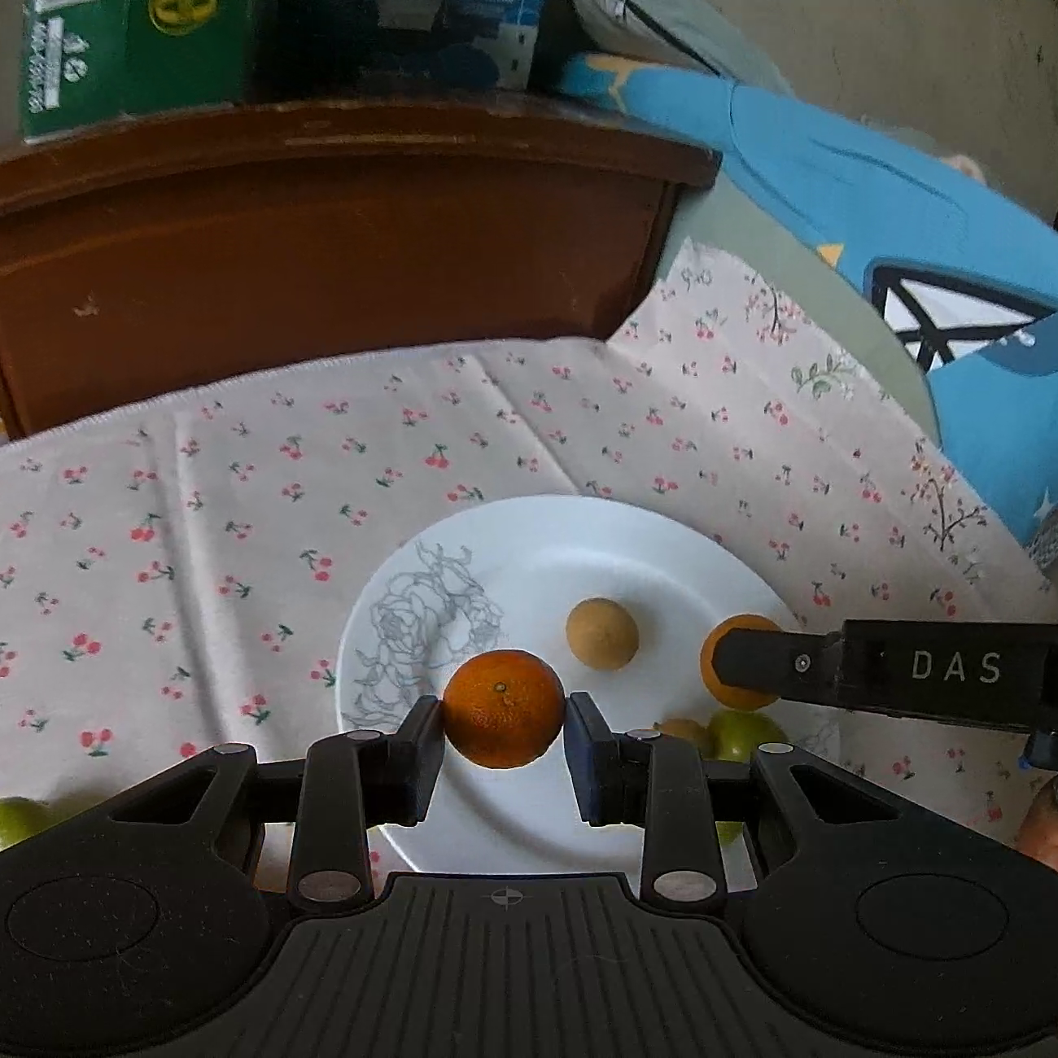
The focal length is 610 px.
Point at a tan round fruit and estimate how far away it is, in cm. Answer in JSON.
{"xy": [602, 633], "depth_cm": 22.4}
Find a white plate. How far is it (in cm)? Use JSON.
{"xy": [589, 554], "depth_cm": 27.5}
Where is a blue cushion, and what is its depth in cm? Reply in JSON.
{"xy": [955, 269], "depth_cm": 22.1}
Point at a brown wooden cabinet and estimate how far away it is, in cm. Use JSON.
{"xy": [313, 269], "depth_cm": 29.6}
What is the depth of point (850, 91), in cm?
65.7
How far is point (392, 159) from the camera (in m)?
0.263
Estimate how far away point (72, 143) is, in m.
0.167
